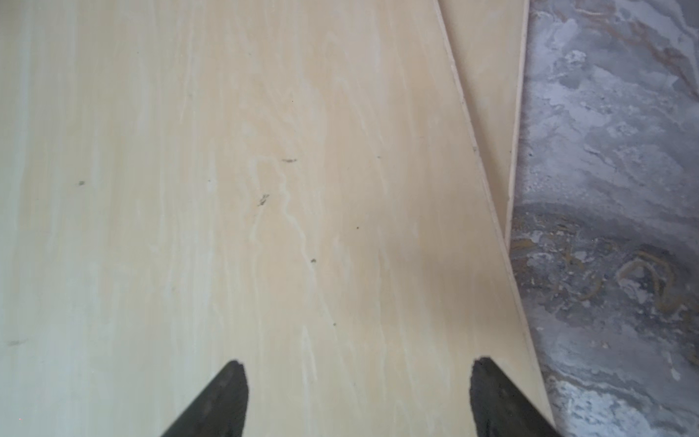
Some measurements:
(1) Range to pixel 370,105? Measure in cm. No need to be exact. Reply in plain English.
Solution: It's roughly 18 cm from the lens.
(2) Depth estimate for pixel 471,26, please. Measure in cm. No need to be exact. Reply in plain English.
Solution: Estimated at 19 cm.
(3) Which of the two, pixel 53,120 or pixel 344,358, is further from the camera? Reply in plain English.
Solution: Farther: pixel 53,120
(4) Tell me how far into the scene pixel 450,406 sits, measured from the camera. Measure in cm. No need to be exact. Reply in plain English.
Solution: Roughly 16 cm from the viewpoint.
